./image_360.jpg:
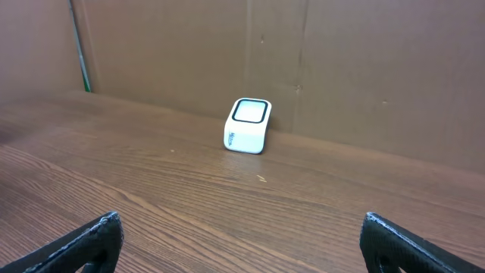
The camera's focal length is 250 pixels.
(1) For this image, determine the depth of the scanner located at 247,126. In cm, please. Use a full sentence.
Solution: As far as I can tell, the scanner located at 247,126 is 52.8 cm from the camera.
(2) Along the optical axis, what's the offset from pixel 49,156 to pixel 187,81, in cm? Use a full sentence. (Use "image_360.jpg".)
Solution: The offset in depth of pixel 187,81 relative to pixel 49,156 is 25.4 cm.
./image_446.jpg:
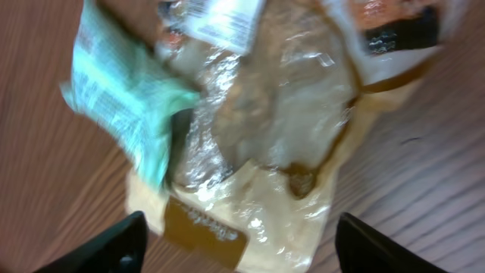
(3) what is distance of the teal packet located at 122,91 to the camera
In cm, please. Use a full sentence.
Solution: The distance between the lens and the teal packet located at 122,91 is 16.9 cm.
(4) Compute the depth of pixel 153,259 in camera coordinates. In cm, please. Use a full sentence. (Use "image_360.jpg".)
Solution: Along the camera's viewing axis, pixel 153,259 is 29.5 cm out.
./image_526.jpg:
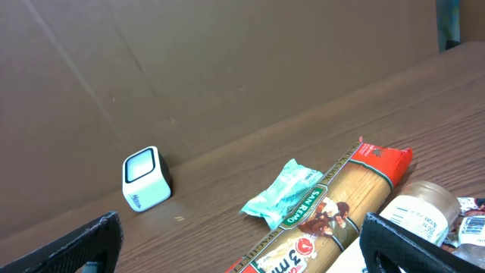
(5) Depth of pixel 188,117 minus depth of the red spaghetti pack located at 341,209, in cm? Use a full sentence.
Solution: The offset in depth of pixel 188,117 relative to the red spaghetti pack located at 341,209 is 35.1 cm.
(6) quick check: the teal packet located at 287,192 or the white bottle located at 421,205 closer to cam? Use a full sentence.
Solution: When the teal packet located at 287,192 and the white bottle located at 421,205 are compared by distance to the camera, the closer is the white bottle.
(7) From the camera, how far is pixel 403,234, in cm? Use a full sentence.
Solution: The depth of pixel 403,234 is 7.2 cm.
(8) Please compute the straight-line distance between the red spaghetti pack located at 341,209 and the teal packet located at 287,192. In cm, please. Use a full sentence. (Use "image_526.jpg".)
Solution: Measured in 3D, the distance from the red spaghetti pack located at 341,209 to the teal packet located at 287,192 is 9.6 cm.
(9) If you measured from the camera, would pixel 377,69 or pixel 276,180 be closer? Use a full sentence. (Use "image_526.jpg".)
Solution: Of pixel 377,69 and pixel 276,180, the shallower in depth is pixel 276,180.
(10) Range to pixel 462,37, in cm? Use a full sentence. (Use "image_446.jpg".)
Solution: The estimated depth of pixel 462,37 from the camera is 12.1 cm.
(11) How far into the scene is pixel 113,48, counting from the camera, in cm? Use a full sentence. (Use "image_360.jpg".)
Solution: Pixel 113,48 appears at a camera distance of 87.4 cm.
